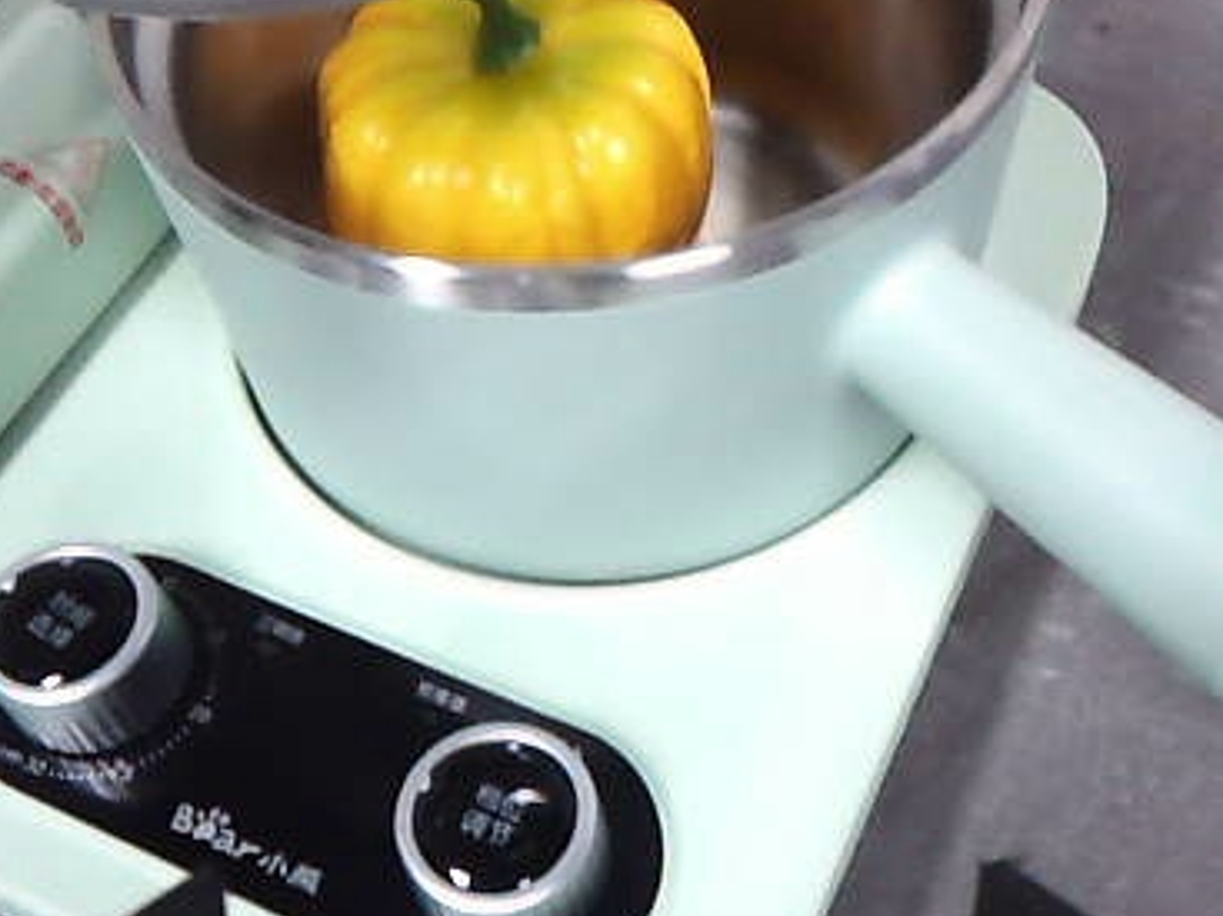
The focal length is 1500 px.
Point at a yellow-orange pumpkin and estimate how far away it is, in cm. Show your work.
Position in the image: (518, 114)
Edge pixels: (319, 128), (712, 100)
Size in the image = √((712 - 319)² + (128 - 100)²) = 394 px
True size ≈ 7.6 cm
Distance from the camera = focal length · true size / size in the image = 1500 · 7.6 / 394 = 28.9 cm
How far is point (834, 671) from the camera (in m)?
0.269
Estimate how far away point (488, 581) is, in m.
0.284
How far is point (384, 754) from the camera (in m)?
0.264
